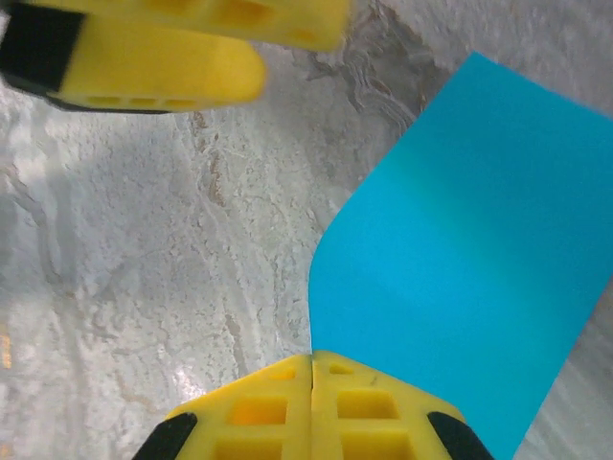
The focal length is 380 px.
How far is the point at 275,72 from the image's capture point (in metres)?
0.226

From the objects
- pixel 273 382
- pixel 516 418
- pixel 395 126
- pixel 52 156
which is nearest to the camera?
pixel 273 382

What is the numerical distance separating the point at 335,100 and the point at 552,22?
121 millimetres

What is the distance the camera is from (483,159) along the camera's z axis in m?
0.171

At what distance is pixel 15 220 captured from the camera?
22.8 centimetres

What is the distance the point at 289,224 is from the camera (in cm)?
18.7

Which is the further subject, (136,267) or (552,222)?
(136,267)

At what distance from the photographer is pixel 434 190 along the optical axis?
0.173 meters

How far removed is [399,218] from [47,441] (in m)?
0.195

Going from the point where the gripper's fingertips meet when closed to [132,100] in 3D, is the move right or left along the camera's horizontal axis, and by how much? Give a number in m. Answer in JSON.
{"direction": "left", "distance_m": 0.055}

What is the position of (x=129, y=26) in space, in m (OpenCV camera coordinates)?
(-0.052, -0.059, 0.108)

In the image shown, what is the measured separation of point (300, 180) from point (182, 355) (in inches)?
4.04

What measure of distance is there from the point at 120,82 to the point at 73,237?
5.51 inches

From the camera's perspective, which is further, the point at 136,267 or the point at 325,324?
the point at 136,267

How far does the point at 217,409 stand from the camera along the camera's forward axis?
2.57 inches

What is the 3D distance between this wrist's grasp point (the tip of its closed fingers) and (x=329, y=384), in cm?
2.1

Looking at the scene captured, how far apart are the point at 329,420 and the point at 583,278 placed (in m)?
0.137

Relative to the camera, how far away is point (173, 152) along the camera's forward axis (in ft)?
0.723

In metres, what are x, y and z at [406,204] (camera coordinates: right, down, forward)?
(0.046, -0.012, 0.174)

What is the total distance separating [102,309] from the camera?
7.59 inches

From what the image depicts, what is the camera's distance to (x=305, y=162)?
0.198 metres

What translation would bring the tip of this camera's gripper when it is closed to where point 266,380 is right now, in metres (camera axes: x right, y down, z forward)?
(-0.009, -0.005, -0.017)

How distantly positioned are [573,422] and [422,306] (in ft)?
0.213

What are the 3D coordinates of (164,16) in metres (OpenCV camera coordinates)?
(-0.025, -0.038, 0.065)

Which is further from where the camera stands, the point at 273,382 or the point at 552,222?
the point at 552,222

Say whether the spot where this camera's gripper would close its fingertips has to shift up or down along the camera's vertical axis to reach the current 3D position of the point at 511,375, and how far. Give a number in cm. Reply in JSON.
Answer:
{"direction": "down", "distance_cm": 2.0}

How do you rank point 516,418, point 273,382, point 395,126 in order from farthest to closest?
point 395,126 → point 516,418 → point 273,382
